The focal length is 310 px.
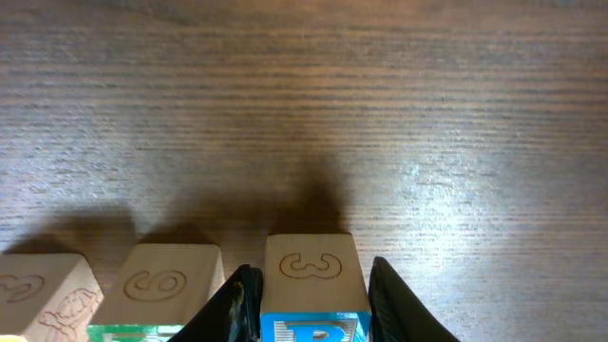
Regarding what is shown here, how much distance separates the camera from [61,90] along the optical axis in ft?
0.262

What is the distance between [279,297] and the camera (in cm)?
8.1

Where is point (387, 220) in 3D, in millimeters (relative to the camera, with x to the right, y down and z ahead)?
(28, 17, 106)

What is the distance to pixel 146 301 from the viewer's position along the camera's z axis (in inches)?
3.38

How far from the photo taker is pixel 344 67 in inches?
3.13

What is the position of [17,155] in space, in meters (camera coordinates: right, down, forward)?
(-0.084, -0.005, 0.089)

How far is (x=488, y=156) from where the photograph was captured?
3.71 inches

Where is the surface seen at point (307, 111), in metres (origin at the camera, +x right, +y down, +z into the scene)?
(0.001, -0.017, 0.085)

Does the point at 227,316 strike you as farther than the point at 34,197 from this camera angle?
No

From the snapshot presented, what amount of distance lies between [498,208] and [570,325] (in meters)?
0.090

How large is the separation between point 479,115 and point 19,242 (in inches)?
6.11

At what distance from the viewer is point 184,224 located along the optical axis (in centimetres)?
10.4

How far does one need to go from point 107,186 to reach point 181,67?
0.153 ft

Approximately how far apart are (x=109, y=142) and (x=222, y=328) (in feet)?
0.202

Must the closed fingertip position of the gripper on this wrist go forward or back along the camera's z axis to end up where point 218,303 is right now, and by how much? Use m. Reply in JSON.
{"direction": "back", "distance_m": 0.028}

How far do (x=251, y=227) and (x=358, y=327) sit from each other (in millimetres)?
49

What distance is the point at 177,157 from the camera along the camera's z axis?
0.091 meters

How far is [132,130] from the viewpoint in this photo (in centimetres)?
8.6

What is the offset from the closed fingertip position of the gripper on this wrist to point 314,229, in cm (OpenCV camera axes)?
(0.4, -1.4, 1.2)

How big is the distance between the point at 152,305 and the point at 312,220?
0.053 meters

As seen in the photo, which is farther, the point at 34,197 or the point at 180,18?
the point at 34,197

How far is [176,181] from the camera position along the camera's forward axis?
0.095m

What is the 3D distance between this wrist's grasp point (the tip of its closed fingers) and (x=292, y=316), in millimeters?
18

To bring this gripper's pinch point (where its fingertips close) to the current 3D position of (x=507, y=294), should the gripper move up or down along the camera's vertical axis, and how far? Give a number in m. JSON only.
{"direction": "down", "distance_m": 0.018}
